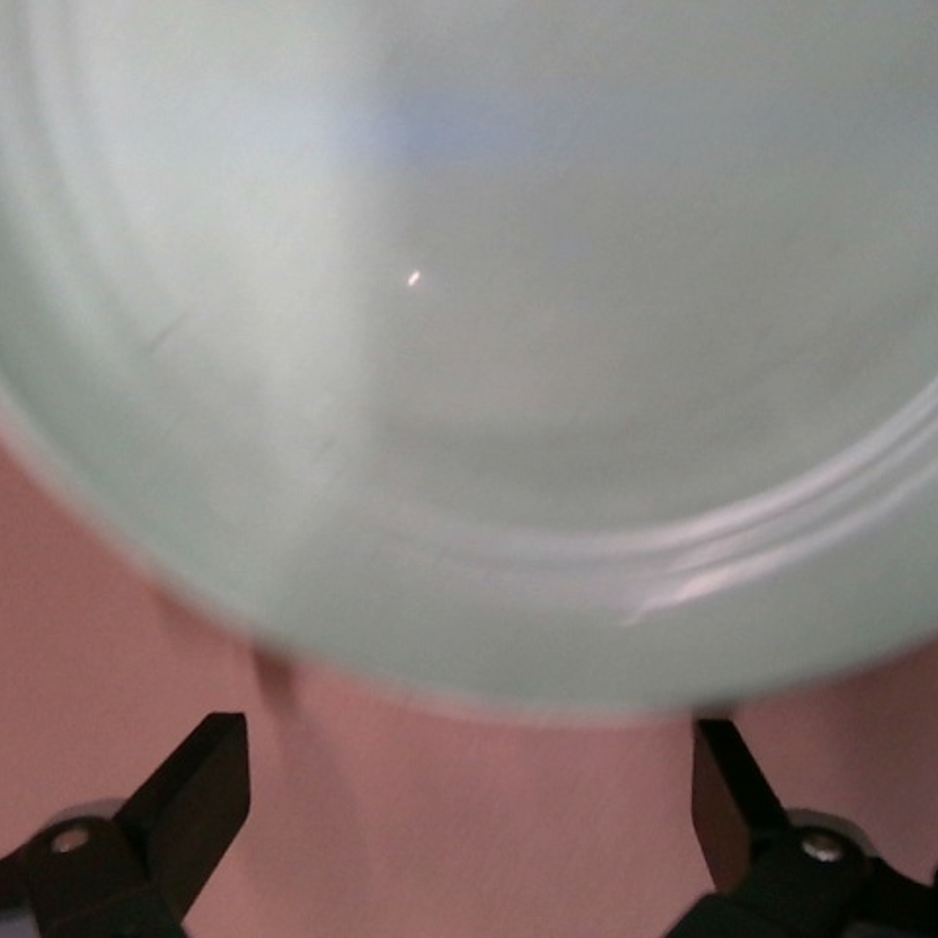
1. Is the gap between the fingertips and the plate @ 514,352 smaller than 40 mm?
No.
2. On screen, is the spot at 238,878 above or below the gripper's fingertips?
Below.
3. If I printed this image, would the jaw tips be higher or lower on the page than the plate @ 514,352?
Lower.
